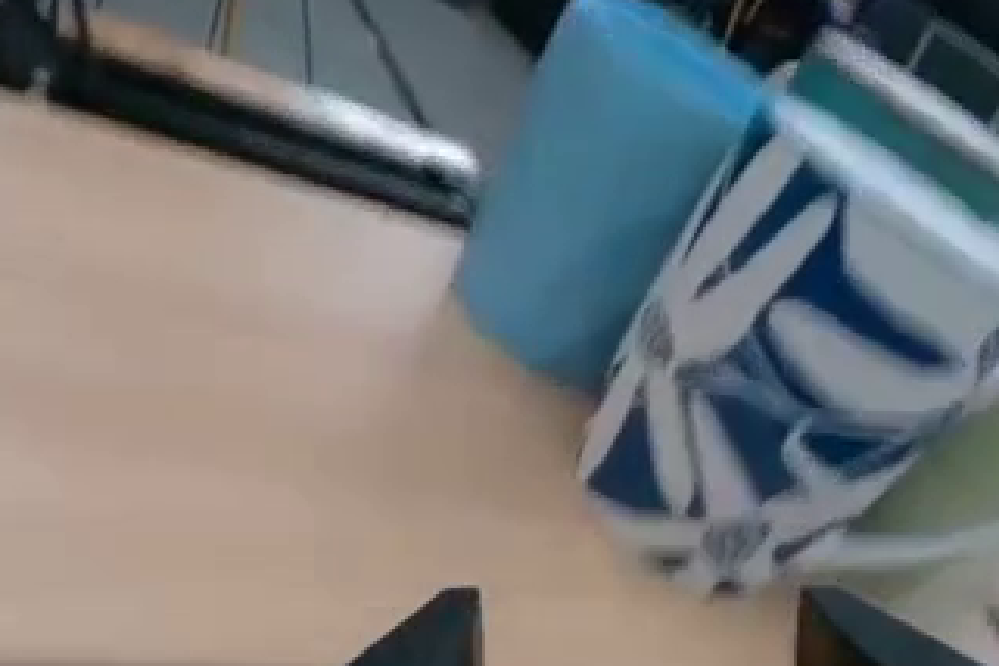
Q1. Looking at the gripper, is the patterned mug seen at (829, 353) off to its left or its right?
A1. right

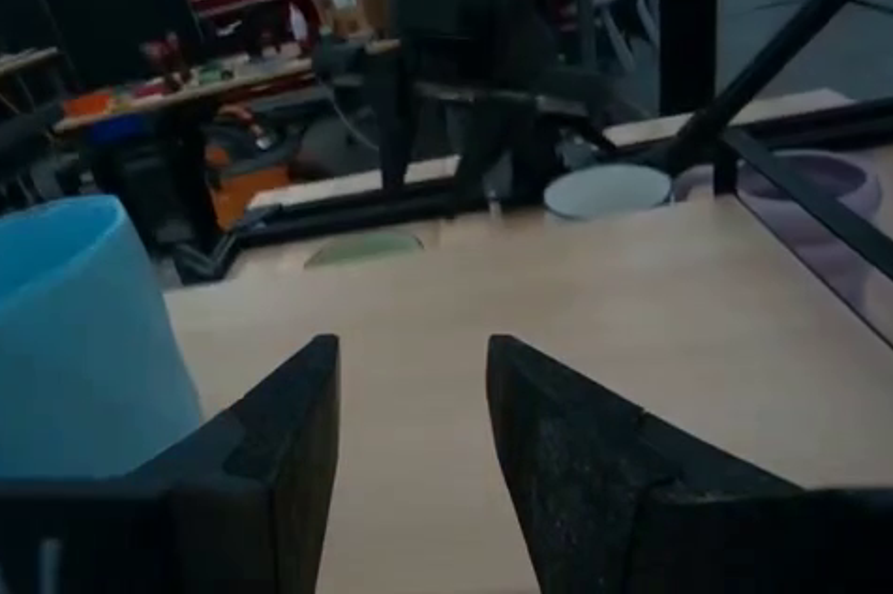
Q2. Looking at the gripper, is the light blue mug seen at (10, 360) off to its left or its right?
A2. left

